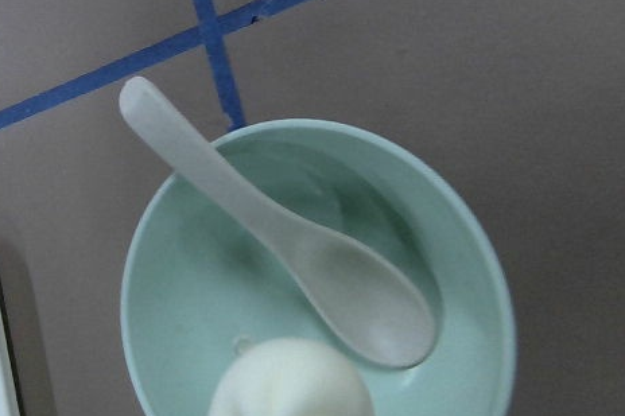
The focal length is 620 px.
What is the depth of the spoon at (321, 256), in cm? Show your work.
Actual size ≈ 15.2 cm
Edges: (142, 77), (424, 359)
Size in pixels = √((424 − 142)² + (359 − 77)²) = 399 px
Distance = focal length × actual size ÷ size in pixels = 620 × 15.2 ÷ 399 = 23.6 cm
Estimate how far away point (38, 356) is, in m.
0.32
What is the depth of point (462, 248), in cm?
20.4
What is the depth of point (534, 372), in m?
0.23
